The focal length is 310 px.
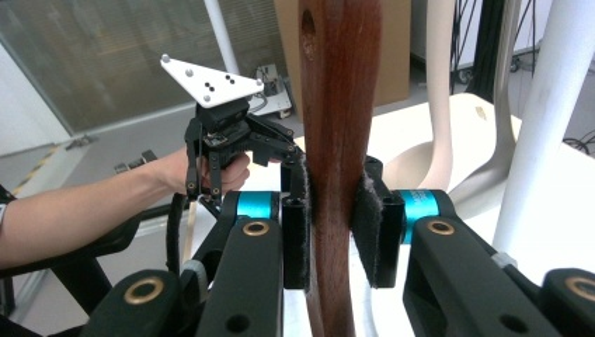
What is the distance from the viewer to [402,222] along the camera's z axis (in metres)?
0.079

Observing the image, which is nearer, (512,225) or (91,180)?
(512,225)

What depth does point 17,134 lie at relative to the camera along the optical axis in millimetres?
2400

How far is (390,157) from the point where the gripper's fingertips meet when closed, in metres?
0.405

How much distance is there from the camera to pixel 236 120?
12.97 inches

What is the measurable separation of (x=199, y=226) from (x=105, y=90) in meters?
2.495

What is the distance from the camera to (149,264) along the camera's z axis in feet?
4.160

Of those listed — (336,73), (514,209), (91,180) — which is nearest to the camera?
(336,73)

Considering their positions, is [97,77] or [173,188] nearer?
[173,188]

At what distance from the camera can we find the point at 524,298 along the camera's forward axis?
5.0 centimetres

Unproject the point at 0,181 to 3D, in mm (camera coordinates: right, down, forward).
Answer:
(-2081, 99, 2124)

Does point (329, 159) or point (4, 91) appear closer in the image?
point (329, 159)

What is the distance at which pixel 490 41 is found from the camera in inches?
46.11

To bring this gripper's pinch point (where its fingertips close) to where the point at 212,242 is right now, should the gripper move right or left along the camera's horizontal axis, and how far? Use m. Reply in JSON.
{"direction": "left", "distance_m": 0.030}

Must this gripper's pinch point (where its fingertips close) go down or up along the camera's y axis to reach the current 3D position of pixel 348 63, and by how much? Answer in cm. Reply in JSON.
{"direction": "up", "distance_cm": 3.1}

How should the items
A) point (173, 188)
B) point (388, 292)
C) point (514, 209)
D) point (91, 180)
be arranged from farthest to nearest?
point (91, 180) > point (173, 188) > point (388, 292) > point (514, 209)

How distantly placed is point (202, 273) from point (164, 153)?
6.982ft

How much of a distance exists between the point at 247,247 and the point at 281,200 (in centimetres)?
2.2

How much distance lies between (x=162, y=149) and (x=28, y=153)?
1.323m

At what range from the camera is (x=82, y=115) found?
247.1 centimetres

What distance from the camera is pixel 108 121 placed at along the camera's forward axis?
253.8 centimetres

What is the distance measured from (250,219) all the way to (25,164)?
3007 mm

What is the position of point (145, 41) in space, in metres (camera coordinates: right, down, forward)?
(-1.149, -0.951, 2.282)

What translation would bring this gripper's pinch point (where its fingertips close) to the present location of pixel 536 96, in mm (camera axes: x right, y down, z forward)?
(107, -41, 34)

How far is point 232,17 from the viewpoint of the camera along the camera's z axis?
7.312ft

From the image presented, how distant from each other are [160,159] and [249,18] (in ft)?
7.061

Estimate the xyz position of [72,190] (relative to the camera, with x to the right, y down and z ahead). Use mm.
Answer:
(-308, 31, 414)
